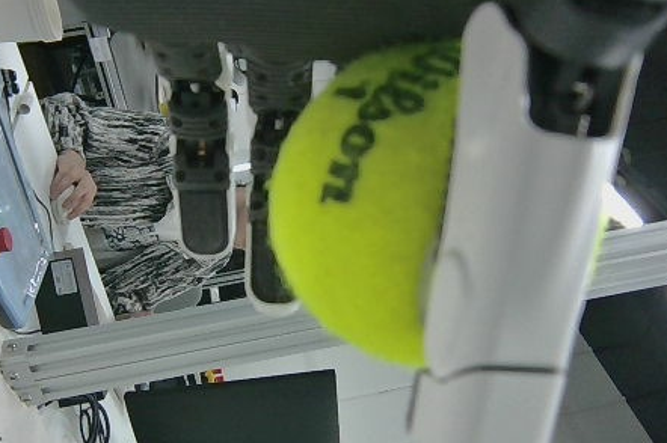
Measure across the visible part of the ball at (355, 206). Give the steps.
Actual span ≈ 4.8 cm
Opposite edges: (338, 337), (376, 53)
Span in pixels = √((376 − 338)² + (337 − 53)²) = 287 px
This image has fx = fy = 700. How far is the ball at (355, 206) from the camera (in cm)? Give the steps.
Depth = focal length × actual span / span in pixels = 700 × 4.8 / 287 = 11.7 cm
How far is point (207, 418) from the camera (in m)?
1.105
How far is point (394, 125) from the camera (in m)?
0.105
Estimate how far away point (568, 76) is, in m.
0.083
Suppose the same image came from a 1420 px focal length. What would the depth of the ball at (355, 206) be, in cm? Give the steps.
Depth = focal length × actual span / span in pixels = 1420 × 4.8 / 287 = 23.7 cm
